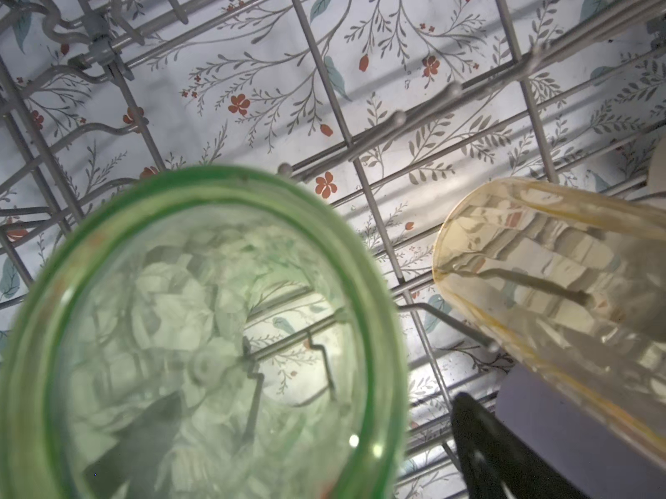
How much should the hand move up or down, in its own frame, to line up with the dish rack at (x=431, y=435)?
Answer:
5.5 inches down
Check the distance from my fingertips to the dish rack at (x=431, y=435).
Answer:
approx 7.4 inches
